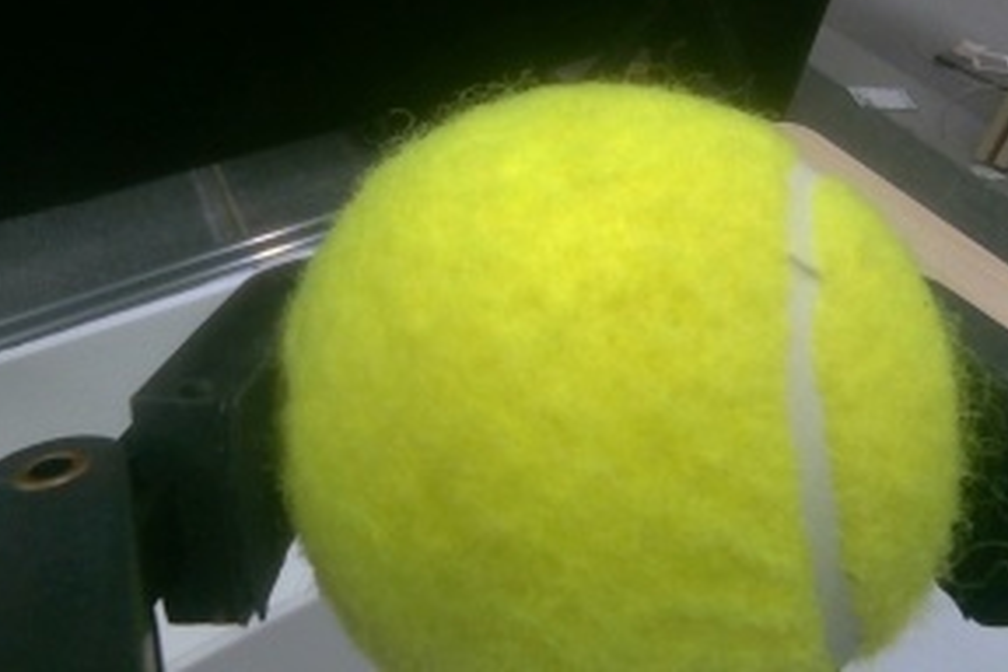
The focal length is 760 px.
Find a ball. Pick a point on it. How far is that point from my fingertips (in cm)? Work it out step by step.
Where the fingertips would meet: pixel (577, 296), depth ~ 11.2 cm
Ball: pixel (617, 393), depth ~ 5.1 cm
Ahead = object depth - fingertip depth = 5.1 - 11.2 = -6.1 cm
Right of the fingertips ~ -0.2 cm
Down from the fingertips ~ 0.3 cm
Straight-line distance = sqrt(ahead**2 + right**2 + down**2) = sqrt((-6.1)**2 + (-0.2)**2 + 0.3**2) = 6.1 cm
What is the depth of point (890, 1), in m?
2.076
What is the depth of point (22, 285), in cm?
117.9
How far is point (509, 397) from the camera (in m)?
0.052
